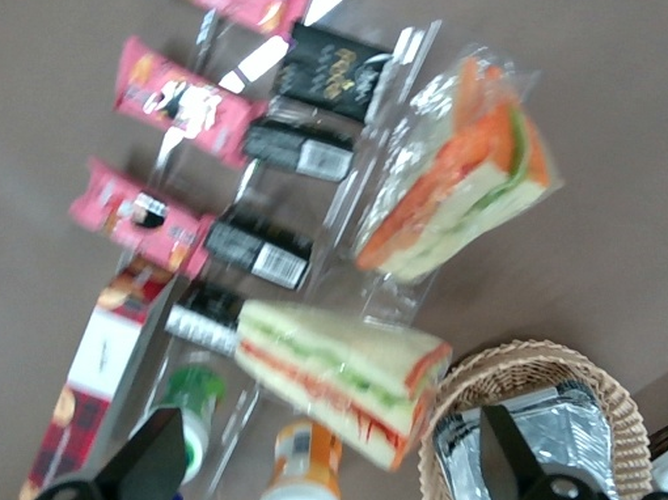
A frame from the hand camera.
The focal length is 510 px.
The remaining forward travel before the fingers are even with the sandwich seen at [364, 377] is 126 millimeters.
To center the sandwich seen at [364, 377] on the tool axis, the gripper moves 7 millimeters right and 42 millimeters down.
